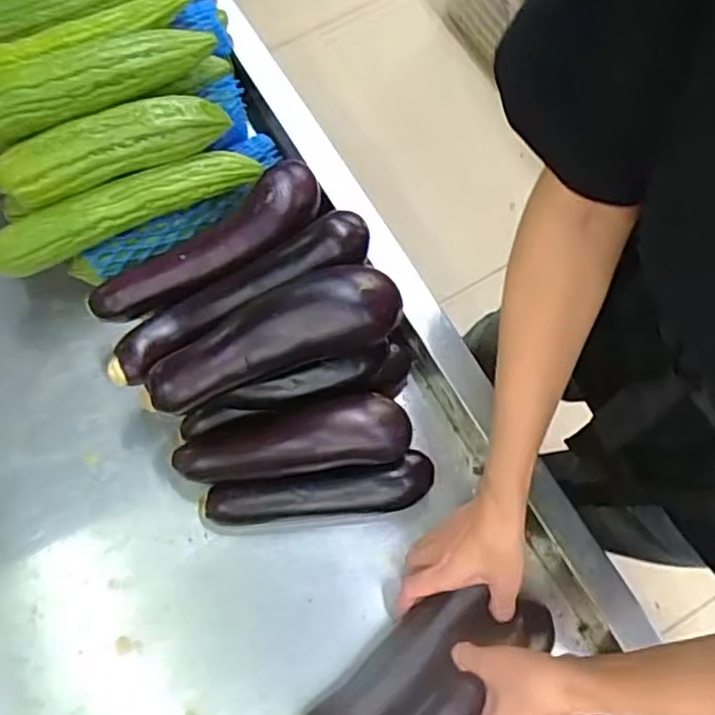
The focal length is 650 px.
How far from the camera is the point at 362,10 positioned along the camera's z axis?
1784 mm

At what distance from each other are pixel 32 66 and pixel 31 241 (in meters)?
0.152

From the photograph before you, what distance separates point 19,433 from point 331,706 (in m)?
0.378

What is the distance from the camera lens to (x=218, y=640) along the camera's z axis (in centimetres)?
58.8

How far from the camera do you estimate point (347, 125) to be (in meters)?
1.838

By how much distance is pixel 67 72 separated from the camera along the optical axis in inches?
22.81

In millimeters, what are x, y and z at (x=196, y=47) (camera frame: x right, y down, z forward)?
(-151, -291, 610)

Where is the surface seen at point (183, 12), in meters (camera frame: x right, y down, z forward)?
(-0.176, -0.349, 0.656)

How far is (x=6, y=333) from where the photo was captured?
671mm

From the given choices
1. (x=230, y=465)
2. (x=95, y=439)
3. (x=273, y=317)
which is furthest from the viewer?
(x=95, y=439)

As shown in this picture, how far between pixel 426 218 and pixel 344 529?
1545mm

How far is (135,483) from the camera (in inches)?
24.83

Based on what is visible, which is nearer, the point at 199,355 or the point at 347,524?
the point at 199,355

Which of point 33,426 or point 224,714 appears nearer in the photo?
point 224,714

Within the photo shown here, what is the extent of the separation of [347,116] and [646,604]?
1.422 metres

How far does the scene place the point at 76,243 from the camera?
0.611 metres

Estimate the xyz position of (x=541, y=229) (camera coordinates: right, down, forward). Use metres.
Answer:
(0.116, -0.081, 0.404)

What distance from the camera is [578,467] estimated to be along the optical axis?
665 mm

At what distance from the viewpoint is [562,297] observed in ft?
1.408

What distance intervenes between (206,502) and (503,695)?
0.964 ft

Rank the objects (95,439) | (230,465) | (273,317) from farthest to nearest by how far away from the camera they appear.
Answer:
(95,439) → (230,465) → (273,317)

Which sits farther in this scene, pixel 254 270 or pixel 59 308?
pixel 59 308

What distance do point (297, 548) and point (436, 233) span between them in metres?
1.565
